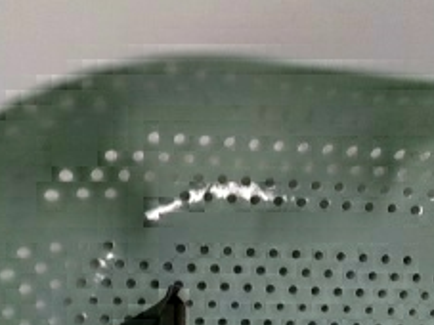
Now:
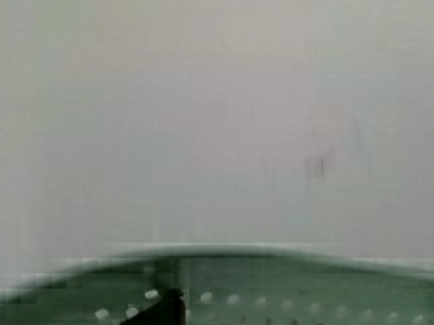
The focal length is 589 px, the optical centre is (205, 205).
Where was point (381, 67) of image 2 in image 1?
out of view
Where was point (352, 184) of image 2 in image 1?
out of view
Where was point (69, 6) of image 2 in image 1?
out of view
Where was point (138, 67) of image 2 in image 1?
out of view
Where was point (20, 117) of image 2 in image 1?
out of view
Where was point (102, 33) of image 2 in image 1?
out of view
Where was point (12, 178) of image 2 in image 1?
out of view
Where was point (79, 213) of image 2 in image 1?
out of view
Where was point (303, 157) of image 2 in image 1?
out of view
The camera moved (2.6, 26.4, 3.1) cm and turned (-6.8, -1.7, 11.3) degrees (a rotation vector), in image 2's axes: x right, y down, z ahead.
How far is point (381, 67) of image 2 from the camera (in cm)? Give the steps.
In image 1: out of view, so can't triangulate
Estimated depth ≈ 17.2 cm
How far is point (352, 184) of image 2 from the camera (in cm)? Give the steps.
In image 1: out of view, so can't triangulate
Estimated depth ≈ 17.4 cm
